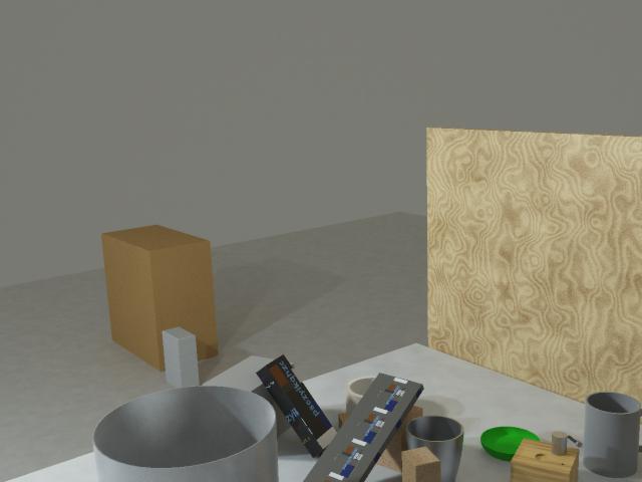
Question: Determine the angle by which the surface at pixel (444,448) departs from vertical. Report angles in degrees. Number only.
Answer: 3

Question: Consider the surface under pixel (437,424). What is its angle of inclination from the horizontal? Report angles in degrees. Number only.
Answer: 87

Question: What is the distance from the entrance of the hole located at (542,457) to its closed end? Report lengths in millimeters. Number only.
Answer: 3

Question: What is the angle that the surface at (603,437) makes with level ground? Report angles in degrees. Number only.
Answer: 90

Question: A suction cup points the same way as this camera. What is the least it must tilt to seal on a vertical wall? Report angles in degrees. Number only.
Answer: 13

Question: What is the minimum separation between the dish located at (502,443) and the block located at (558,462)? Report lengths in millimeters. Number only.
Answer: 10

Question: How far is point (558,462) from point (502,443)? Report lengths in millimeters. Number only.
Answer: 148

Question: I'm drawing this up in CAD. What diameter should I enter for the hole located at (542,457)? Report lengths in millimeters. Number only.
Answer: 20

